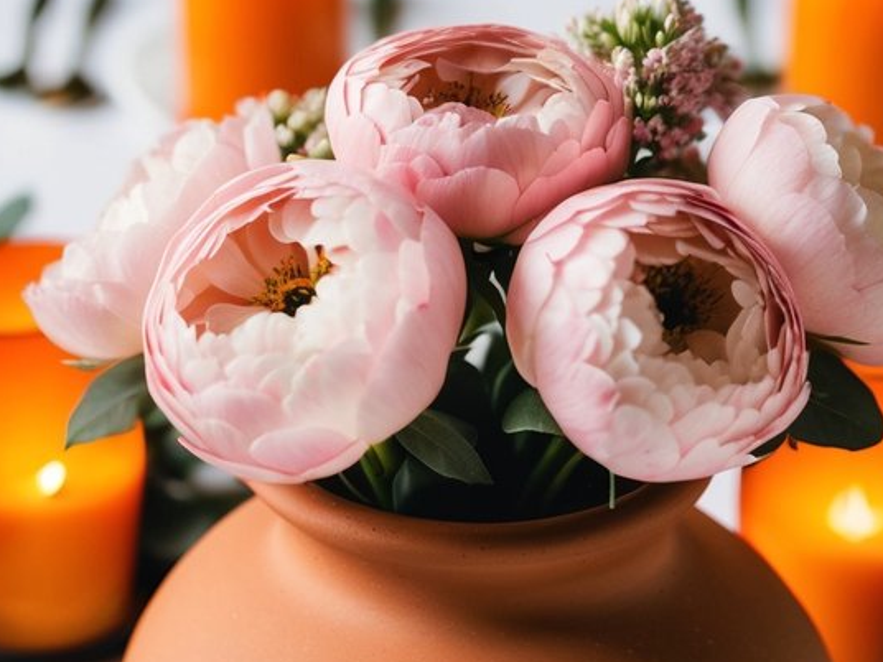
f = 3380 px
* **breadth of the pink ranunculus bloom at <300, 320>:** 8.5 cm.
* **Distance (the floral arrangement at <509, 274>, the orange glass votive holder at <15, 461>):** 31.7 cm.
